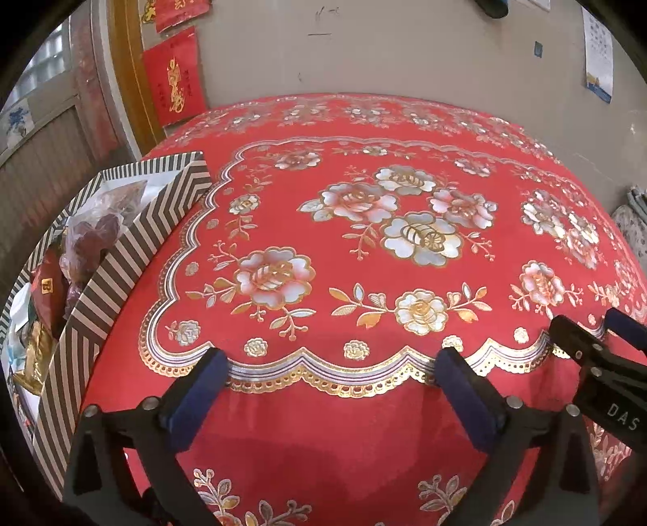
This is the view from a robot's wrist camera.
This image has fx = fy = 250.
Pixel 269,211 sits 183 millimeters from the camera.
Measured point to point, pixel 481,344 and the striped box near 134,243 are 231 millimeters apart.
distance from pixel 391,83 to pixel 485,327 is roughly 573 millimeters
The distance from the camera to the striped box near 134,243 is 134 millimeters.
